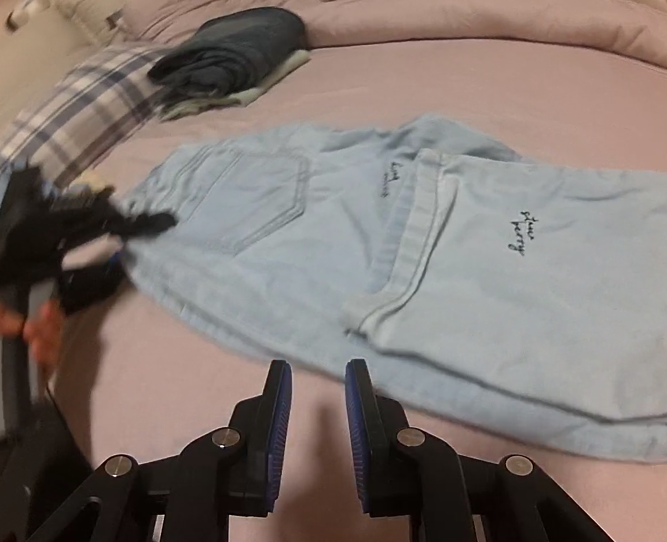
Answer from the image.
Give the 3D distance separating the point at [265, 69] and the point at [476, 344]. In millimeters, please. 436 mm
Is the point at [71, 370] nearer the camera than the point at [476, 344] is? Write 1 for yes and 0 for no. 0
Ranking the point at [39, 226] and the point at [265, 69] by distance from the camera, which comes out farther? the point at [265, 69]
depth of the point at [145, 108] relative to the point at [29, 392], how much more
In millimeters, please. 384 mm
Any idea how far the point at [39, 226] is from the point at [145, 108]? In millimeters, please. 464 mm
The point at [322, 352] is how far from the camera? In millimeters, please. 168 mm
